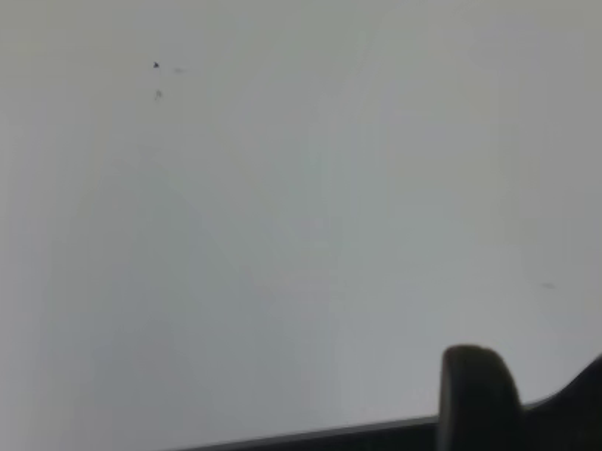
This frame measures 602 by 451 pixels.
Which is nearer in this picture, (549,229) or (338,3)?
(549,229)

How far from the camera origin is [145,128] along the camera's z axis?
21.46 inches

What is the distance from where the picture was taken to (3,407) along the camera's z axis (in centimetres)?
48.1

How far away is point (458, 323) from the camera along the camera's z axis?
49.2 centimetres

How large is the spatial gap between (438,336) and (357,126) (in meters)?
0.137

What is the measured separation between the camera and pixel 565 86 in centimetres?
54.8

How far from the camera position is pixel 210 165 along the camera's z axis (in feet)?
1.752

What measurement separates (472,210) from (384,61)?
0.113 metres

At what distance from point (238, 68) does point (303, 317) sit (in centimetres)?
16.7

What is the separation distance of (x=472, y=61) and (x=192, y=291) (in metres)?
0.223

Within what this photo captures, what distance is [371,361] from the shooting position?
0.485m

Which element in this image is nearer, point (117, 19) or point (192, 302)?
point (192, 302)

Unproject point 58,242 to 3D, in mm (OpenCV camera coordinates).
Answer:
(-138, 10, 517)

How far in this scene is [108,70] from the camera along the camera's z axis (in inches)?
22.12

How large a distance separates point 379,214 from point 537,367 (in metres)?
0.120

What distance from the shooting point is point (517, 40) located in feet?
1.843

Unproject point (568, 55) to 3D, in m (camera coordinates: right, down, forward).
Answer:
(0.165, -0.106, 0.557)

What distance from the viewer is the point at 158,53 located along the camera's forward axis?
0.566m

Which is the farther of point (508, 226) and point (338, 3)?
point (338, 3)

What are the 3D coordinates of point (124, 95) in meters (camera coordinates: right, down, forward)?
(-0.108, -0.080, 0.554)

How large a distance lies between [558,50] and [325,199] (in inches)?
6.93
